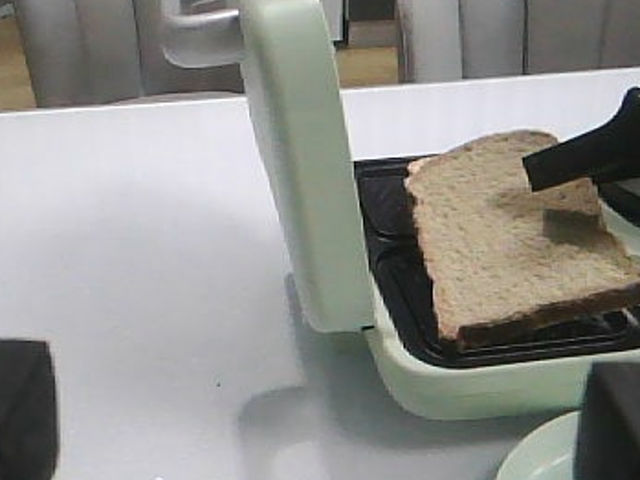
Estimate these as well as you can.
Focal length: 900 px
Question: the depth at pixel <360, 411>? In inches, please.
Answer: 19.8 inches

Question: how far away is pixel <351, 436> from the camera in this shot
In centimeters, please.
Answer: 48.5 centimeters

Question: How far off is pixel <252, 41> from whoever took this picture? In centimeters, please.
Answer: 36.2 centimeters

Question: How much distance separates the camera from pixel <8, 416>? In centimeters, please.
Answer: 8.9 centimeters

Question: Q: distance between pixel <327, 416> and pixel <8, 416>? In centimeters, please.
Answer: 42.0 centimeters

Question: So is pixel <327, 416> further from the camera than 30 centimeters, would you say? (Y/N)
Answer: Y

